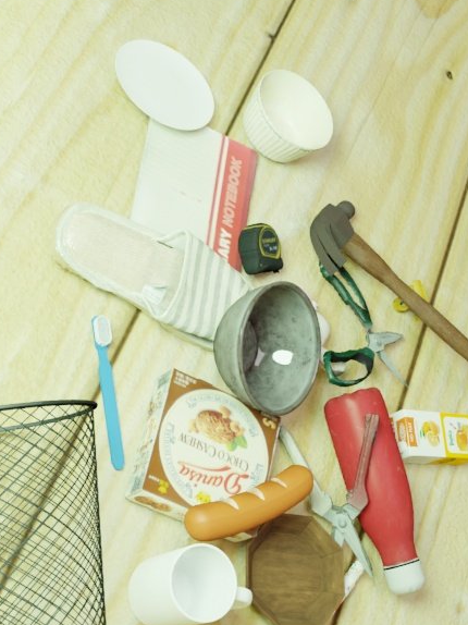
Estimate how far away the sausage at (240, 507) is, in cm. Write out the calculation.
Opposite edges: (187, 533), (314, 480)
Physical span parallel to the image plane ≈ 14.2 cm
Span in the image = √((314 − 187)² + (533 − 480)²) = 138 px
Focal length ≈ 1000 px
Distance from the camera = focal length × physical span ÷ span in the image = 1000 × 14.2 ÷ 138 = 102.9 cm
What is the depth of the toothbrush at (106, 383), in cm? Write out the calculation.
Opposite edges: (100, 315), (115, 470)
Physical span parallel to the image plane ≈ 16.3 cm
Span in the image = √((115 − 100)² + (470 − 315)²) = 156 px
Distance from the camera = focal length × physical span ÷ span in the image = 1000 × 16.3 ÷ 156 = 104.5 cm
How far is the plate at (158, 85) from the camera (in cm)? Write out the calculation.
Opposite edges: (121, 45), (206, 126)
Physical span parallel to the image plane ≈ 14.2 cm
Span in the image = √((206 − 121)² + (126 − 45)²) = 117 px
Distance from the camera = focal length × physical span ÷ span in the image = 1000 × 14.2 ÷ 117 = 121.4 cm
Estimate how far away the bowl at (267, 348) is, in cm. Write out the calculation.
Opposite edges: (276, 281), (276, 417)
Physical span parallel to the image plane ≈ 14.9 cm
Span in the image = 417 − 281 = 136 px
Distance from the camera = focal length × physical span ÷ span in the image = 1000 × 14.9 ÷ 136 = 109.6 cm
